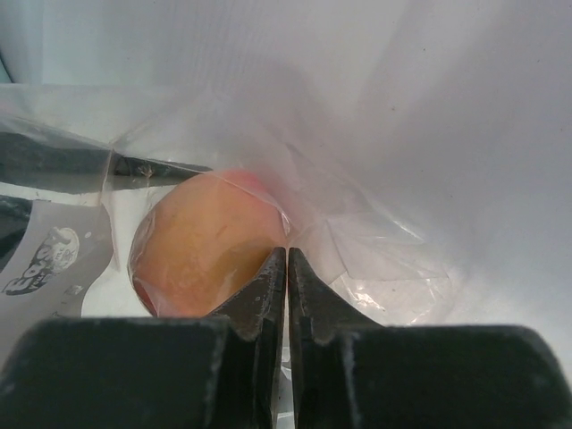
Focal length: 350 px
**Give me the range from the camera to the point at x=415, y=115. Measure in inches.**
It's about 5.2 inches away.

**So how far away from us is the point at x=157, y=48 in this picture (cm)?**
About 19.5 centimetres.

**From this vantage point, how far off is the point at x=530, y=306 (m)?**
It's about 0.129 metres away.

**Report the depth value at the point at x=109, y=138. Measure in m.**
0.240 metres from the camera.

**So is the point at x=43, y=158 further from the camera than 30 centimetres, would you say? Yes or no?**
No

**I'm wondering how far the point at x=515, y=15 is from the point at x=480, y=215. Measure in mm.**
My estimate is 67 millimetres.

